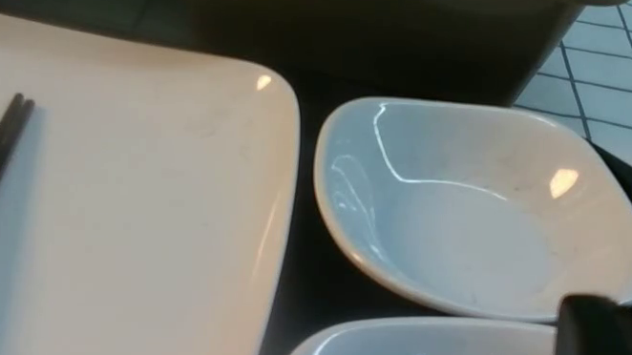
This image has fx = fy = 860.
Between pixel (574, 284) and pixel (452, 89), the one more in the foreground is pixel (574, 284).
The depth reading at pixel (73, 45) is 39.2 centimetres.
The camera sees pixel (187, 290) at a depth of 31.0 centimetres.
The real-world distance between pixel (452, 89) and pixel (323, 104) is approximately 7.0 centimetres.
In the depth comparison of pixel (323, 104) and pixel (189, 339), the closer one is pixel (189, 339).
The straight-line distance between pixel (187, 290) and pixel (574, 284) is 14.9 centimetres.
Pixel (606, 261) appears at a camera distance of 33.7 centimetres.
